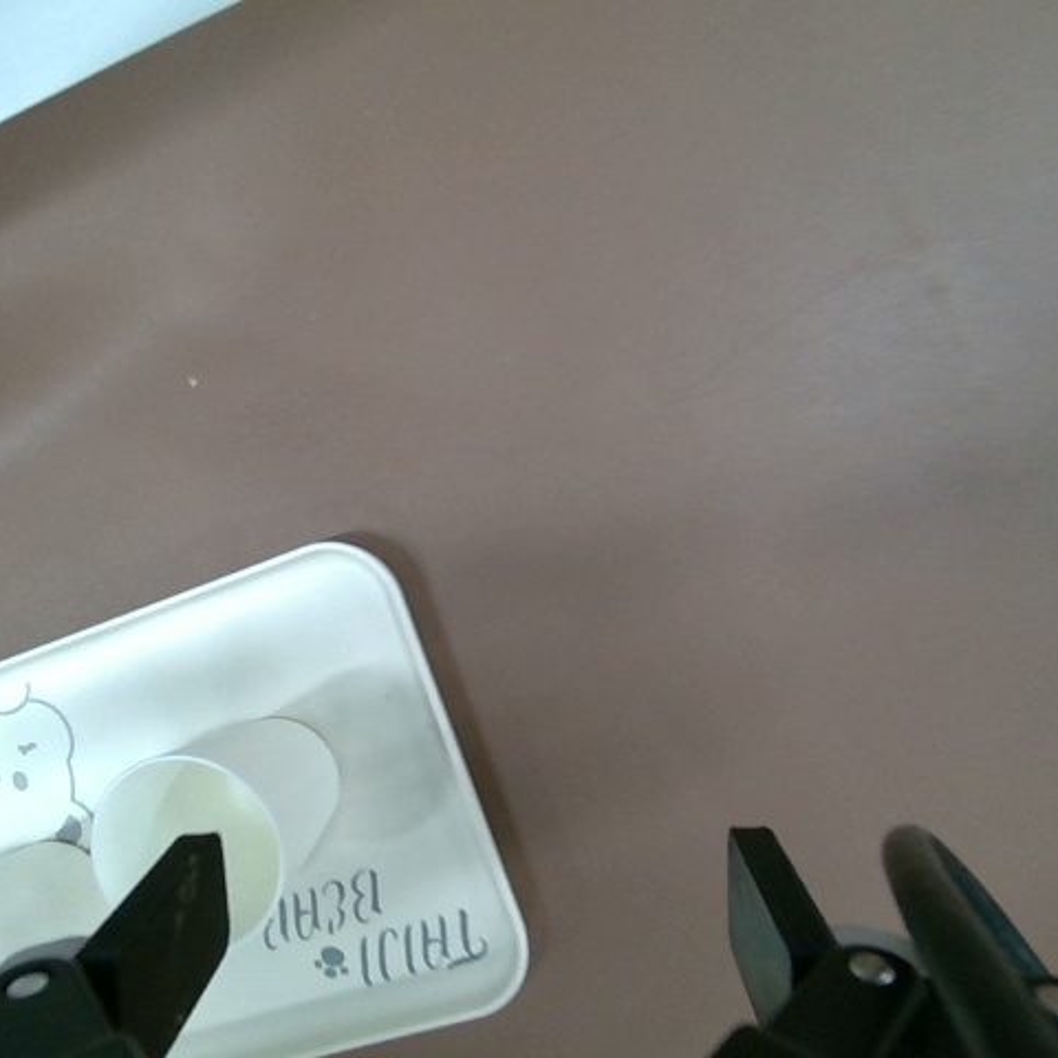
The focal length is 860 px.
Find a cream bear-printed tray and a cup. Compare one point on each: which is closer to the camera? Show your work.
Cream bear-printed tray: pixel (391, 937), depth ~ 38.9 cm
Cup: pixel (258, 783), depth ~ 31.6 cm
Comparison: 31.6 < 38.9
Answer: cup
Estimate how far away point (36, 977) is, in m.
0.105
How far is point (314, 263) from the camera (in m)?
0.372
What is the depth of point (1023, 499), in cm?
33.5
